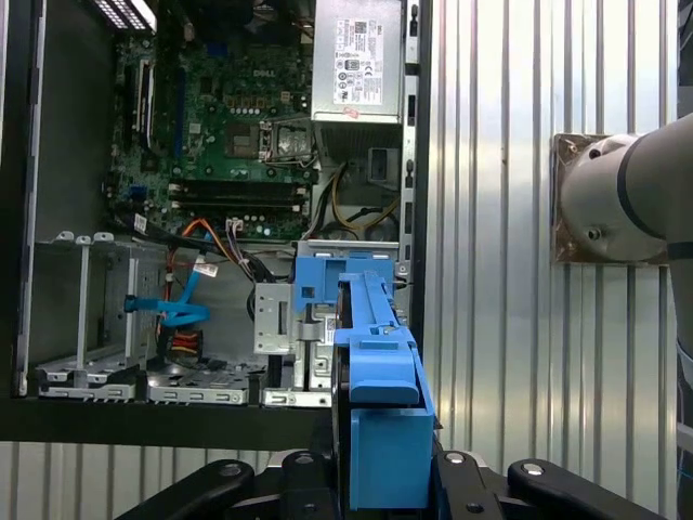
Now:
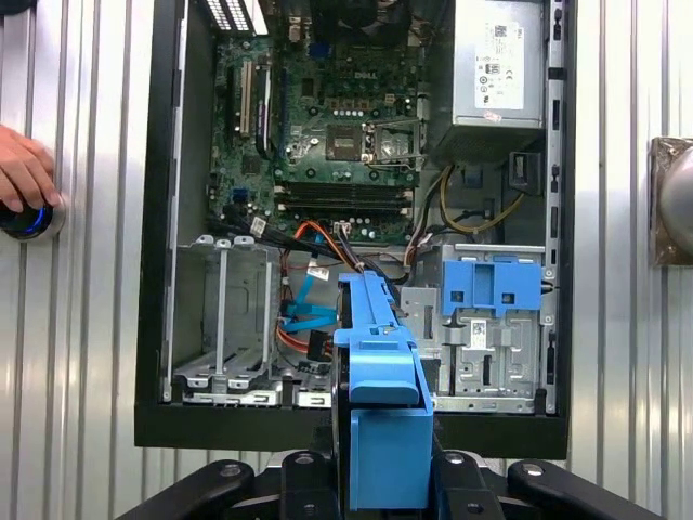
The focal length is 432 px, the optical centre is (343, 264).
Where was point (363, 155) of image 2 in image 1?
[260, 153]
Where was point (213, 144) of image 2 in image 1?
[113, 142]
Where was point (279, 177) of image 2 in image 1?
[178, 174]
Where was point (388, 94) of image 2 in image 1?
[283, 92]
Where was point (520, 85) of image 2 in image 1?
[379, 80]
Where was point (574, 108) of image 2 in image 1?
[428, 104]
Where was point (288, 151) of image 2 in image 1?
[185, 148]
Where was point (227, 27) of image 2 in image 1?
[124, 26]
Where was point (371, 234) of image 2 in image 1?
[267, 231]
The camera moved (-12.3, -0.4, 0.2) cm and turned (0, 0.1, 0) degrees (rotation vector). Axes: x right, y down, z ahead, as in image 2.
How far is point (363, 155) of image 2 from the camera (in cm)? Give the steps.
Same point in image 1: (260, 153)
Lens distortion: small
Corrected for the turn = (260, 153) rotated by (0, -0.1, 0) degrees = (259, 153)
Shift in x = 259 - 363 = -104 px
Pixels from centre = 259 - 343 = -84 px
Depth = (focal length × move right - pixels from centre × move ahead) / shift = (432 × (-12.3) - (-84) × 0.2) / (-104) = (-5313.6 - (-16.8)) / (-104) = -5296.8 / (-104) = 50.9 cm
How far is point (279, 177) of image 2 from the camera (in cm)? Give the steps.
Same point in image 1: (178, 174)
Lens distortion: small
Corrected for the turn = (178, 174) rotated by (0, -0.1, 0) degrees = (177, 174)
Shift in x = 177 - 279 = -102 px
Pixels from centre = 177 - 343 = -166 px
Depth = (focal length × move right - pixels from centre × move ahead) / shift = (432 × (-12.3) - (-166) × 0.2) / (-102) = (-5313.6 - (-33.2)) / (-102) = -5280.4 / (-102) = 51.8 cm
